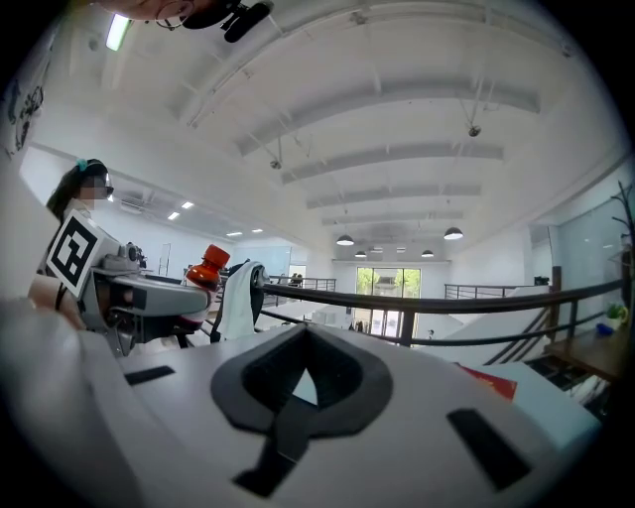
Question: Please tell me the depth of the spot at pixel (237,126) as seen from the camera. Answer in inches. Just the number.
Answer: 84.6

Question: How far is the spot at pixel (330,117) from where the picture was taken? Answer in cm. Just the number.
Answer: 190.1

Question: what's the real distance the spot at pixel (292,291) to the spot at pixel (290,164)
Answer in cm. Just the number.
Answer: 359.4

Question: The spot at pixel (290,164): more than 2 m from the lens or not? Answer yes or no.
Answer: yes

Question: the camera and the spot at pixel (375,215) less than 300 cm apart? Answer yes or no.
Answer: no

